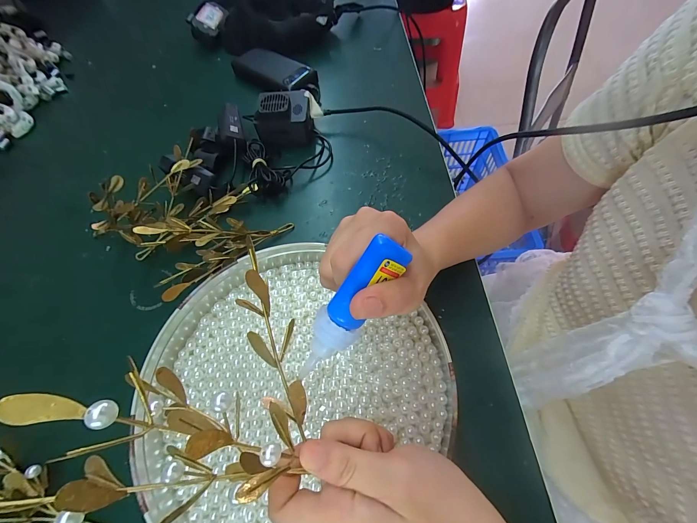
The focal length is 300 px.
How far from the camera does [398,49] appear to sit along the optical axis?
566 millimetres

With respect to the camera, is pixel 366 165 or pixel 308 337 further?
pixel 366 165

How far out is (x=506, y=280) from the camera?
43.2 centimetres

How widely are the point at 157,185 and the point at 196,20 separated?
423 millimetres

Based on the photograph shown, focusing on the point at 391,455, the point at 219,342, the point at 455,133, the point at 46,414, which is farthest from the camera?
the point at 455,133

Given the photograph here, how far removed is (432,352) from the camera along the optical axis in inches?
11.32

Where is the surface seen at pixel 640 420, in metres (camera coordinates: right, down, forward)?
(0.221, 0.120, 0.226)

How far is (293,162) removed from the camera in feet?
1.49

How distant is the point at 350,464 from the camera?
0.16 metres

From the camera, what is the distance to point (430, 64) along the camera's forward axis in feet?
5.58

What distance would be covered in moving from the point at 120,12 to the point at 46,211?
0.86 metres

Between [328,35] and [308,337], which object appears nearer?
[308,337]

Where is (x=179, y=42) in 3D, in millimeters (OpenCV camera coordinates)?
(-342, -442, 605)

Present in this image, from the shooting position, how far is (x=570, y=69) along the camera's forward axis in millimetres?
915

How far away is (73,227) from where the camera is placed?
0.41m

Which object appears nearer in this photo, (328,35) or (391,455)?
(391,455)

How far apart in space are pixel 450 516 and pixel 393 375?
0.13 metres

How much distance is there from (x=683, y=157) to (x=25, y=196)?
733mm

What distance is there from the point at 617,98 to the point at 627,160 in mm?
46

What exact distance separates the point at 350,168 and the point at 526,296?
0.29m

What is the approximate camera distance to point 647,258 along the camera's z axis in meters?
0.21

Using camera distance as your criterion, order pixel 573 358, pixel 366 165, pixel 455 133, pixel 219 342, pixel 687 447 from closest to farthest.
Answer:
pixel 687 447 → pixel 573 358 → pixel 219 342 → pixel 366 165 → pixel 455 133

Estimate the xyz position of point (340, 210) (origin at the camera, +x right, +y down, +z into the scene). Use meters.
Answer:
(-0.010, -0.068, 0.398)
